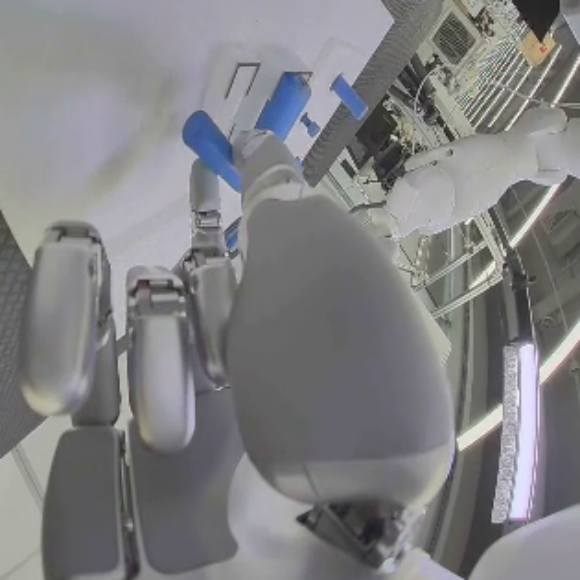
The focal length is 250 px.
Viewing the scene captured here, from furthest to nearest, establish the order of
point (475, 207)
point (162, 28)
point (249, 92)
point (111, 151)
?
1. point (475, 207)
2. point (249, 92)
3. point (111, 151)
4. point (162, 28)

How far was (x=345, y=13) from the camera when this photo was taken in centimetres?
14.2

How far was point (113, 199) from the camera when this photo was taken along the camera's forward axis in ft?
0.365

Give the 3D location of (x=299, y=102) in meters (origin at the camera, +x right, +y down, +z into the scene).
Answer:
(0.008, -0.093, 0.137)

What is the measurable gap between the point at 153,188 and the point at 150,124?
47 mm

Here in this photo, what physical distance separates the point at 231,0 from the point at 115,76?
0.187 ft

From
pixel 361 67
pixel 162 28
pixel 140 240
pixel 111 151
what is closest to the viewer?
pixel 162 28

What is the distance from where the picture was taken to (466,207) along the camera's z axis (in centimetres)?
34.3

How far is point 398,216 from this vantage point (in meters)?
0.376

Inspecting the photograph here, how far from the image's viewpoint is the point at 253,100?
13.8cm

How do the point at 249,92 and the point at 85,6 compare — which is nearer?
the point at 85,6

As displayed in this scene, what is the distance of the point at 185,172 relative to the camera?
0.149m

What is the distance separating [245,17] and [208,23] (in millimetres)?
23

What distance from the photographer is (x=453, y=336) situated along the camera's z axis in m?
2.093

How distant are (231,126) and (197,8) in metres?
0.071

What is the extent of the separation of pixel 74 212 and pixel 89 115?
4.8cm

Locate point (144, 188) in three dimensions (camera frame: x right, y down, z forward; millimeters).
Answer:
(-88, -47, 128)

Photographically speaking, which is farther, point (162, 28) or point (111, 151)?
point (111, 151)

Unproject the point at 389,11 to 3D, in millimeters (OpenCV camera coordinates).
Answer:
(125, -243, 198)

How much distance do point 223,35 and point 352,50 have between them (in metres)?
0.180

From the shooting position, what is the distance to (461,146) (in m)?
0.328

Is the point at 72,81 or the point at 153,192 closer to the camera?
the point at 72,81

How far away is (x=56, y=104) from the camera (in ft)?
0.163
